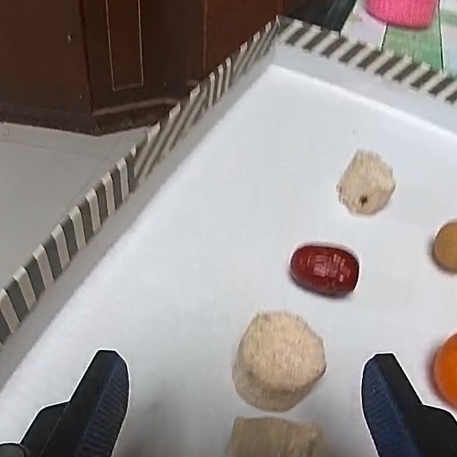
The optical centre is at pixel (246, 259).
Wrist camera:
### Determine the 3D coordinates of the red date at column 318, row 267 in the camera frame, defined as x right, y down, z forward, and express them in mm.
(29, 8, 191)

